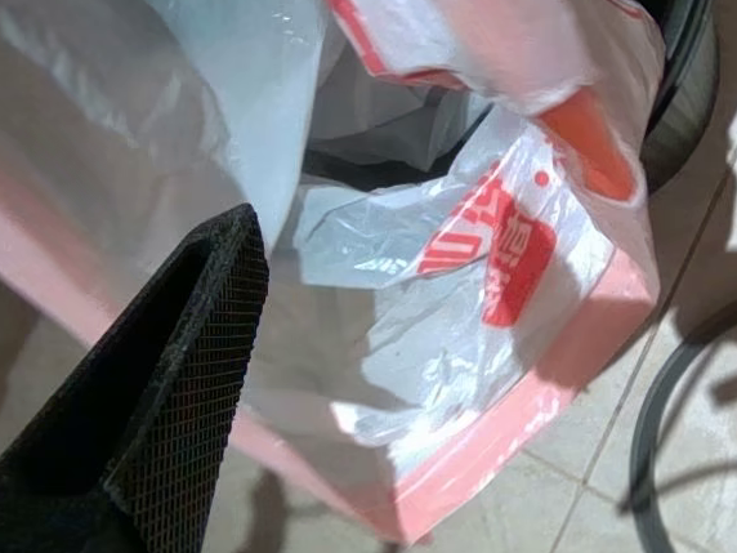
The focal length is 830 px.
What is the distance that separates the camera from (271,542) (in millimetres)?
675

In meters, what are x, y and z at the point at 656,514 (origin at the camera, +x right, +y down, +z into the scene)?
(0.184, 0.154, 0.514)

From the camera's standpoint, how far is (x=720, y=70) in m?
0.486

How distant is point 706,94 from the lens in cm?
48.2

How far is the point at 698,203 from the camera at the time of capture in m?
0.496

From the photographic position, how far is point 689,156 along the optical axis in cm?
49.4

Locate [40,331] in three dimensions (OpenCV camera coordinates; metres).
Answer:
(-0.283, 0.049, 0.798)

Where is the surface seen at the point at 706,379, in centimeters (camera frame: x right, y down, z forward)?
(21.1, 6.5, 49.6)

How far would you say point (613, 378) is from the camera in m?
0.535

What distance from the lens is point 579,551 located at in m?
0.547

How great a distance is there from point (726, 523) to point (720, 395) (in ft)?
0.267

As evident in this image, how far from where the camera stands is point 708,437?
1.634 feet

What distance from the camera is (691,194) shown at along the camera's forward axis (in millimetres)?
498
